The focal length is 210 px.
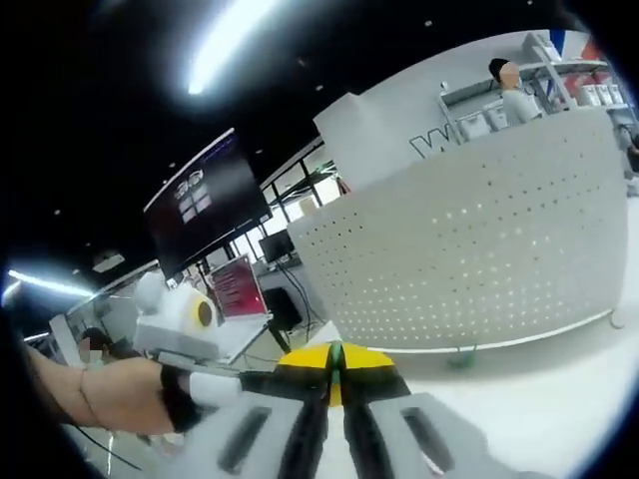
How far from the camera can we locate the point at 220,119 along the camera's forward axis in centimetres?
198.6

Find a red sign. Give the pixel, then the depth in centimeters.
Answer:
(238,287), 76.5 centimeters

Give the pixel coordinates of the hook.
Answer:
(335, 353)

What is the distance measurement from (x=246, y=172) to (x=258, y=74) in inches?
75.91

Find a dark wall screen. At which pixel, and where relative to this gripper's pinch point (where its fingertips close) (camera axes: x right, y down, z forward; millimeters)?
(206, 214), offset (-450, -163, 509)

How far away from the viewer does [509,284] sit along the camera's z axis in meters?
0.25

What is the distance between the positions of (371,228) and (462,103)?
250.5 centimetres

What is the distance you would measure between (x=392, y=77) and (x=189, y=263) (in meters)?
3.02

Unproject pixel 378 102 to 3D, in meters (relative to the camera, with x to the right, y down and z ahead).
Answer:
(0.632, -1.935, 2.341)

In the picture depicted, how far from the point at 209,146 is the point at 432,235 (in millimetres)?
736

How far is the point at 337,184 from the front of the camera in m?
2.81

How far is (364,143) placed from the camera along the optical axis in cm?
255.4

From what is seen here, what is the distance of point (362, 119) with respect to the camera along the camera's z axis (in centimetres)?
243.7

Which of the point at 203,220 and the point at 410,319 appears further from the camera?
the point at 203,220

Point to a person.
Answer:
[511, 85]

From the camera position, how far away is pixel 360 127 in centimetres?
249.0

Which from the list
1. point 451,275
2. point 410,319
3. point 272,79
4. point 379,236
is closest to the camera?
point 451,275

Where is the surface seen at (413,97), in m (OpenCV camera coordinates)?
(1.042, -1.887, 2.066)

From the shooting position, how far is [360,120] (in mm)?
2455

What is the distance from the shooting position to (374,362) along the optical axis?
3.27 inches

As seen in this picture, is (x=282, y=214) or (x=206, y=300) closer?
(x=206, y=300)
